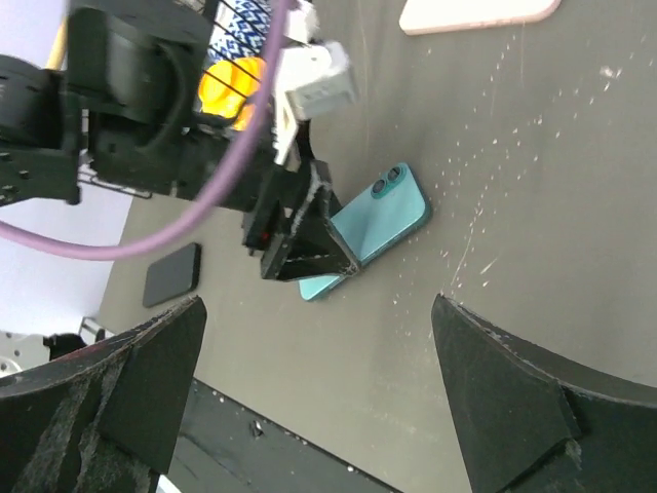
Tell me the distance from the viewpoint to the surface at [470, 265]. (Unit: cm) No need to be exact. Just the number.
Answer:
30
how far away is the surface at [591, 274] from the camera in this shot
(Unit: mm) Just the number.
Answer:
245
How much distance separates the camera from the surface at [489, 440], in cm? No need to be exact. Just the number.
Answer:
10
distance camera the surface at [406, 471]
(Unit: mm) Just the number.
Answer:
290
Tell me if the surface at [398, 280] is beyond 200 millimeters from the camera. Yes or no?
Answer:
yes
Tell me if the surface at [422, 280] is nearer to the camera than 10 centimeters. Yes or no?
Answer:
no
